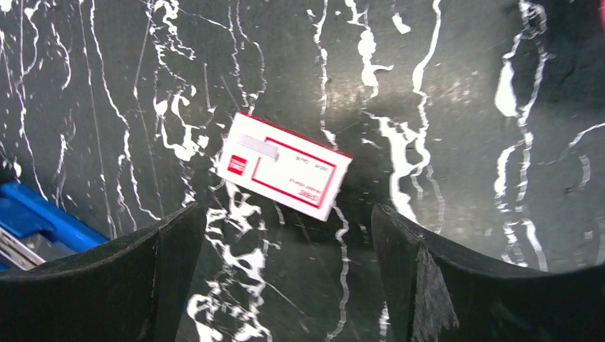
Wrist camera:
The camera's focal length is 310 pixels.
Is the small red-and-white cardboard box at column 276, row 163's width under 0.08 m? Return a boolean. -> True
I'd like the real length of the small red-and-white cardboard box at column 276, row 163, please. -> close to 0.072 m
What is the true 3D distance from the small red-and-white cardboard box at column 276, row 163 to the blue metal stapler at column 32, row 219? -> My estimate is 0.172 m.
